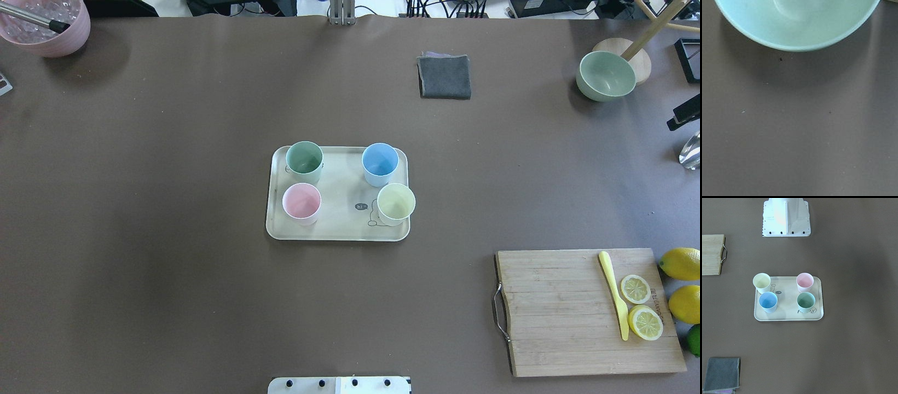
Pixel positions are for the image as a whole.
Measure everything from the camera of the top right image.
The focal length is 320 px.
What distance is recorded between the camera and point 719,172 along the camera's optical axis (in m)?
0.293

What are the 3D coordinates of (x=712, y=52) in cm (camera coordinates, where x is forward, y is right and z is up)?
(30.3, -8.0, 4.1)

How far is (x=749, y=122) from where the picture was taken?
0.966 ft

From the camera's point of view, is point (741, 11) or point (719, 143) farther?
point (719, 143)

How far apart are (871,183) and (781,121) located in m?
0.099

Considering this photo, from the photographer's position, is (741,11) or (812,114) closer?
(741,11)

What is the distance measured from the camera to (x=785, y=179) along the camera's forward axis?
287 millimetres

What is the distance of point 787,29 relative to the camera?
0.953 feet

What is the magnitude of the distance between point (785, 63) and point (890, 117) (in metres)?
0.107

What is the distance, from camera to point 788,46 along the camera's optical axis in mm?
250

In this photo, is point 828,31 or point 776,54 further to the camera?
point 776,54

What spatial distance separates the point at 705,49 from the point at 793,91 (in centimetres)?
8.9

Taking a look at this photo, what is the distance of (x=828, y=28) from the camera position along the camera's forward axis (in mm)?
282

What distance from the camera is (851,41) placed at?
0.293m

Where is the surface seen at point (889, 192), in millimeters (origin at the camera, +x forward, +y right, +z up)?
(277, 80, -85)

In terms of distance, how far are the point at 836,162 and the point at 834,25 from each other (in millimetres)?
120

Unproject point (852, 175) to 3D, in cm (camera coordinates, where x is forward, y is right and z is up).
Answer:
(28.2, 4.8, -7.0)

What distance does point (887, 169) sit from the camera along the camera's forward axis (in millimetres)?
279

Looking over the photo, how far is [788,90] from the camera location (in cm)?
29.4

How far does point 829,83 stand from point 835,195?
0.335 feet

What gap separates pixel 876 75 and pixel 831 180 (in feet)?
0.341
